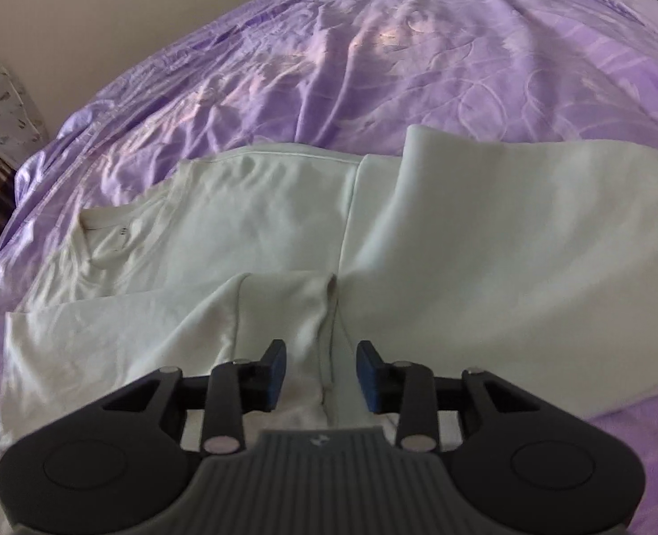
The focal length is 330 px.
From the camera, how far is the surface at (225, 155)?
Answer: 28.3 centimeters from the camera.
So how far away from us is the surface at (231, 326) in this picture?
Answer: Around 19.7 centimeters.
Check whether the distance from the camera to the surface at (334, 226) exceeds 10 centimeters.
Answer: yes
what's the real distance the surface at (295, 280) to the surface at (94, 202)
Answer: About 34.4 centimeters apart.
